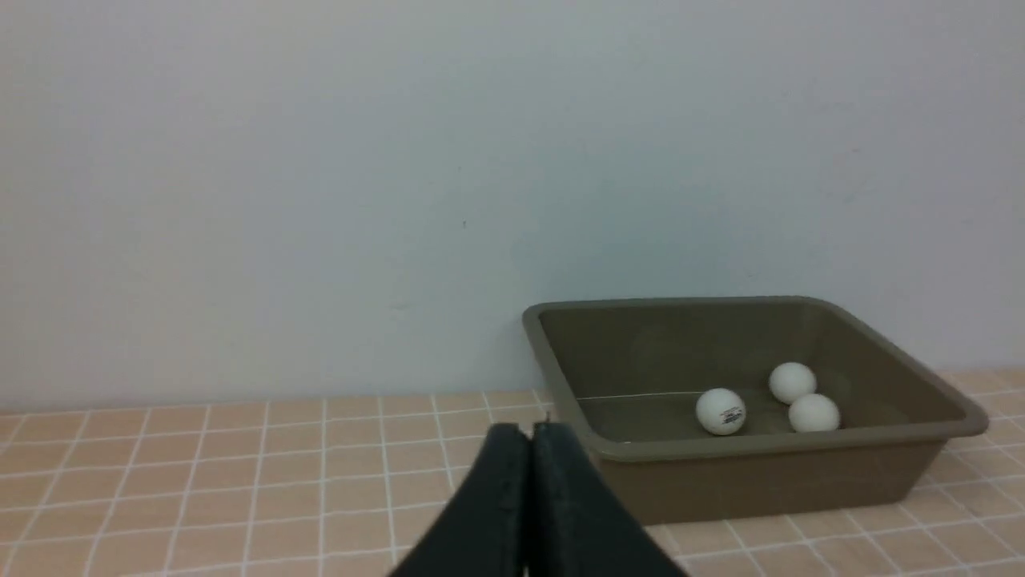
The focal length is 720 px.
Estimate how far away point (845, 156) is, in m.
0.65
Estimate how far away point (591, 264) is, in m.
0.65
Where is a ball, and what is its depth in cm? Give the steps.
Pixel: (721, 409)
Edges: (696, 411), (745, 411)
Size in the image = 745 - 696 = 49 px
Physical size: about 4.0 cm
Depth = focal length * physical size / size in the image = 720 * 4.0 / 49 = 58.8 cm
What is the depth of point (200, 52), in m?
0.53
